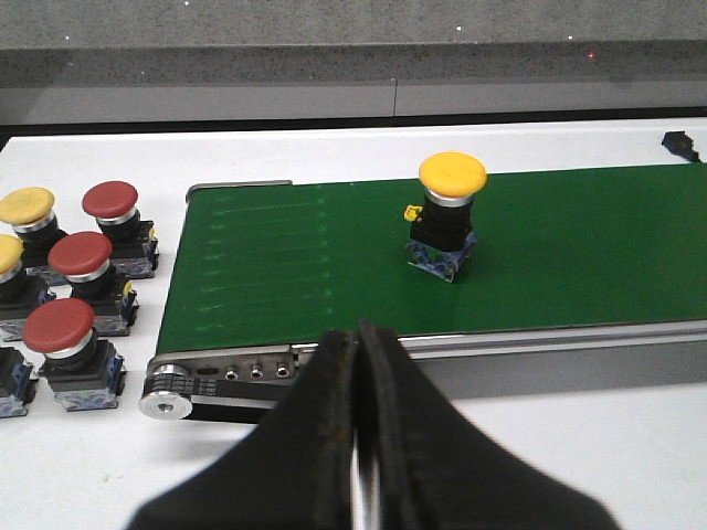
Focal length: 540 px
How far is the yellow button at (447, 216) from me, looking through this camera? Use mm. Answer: 314 millimetres
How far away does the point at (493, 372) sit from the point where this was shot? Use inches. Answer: 14.7 inches
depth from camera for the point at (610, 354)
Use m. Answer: 0.385 metres
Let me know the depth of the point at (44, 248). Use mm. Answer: 407 millimetres
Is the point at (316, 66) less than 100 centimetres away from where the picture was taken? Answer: yes
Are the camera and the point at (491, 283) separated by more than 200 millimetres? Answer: yes
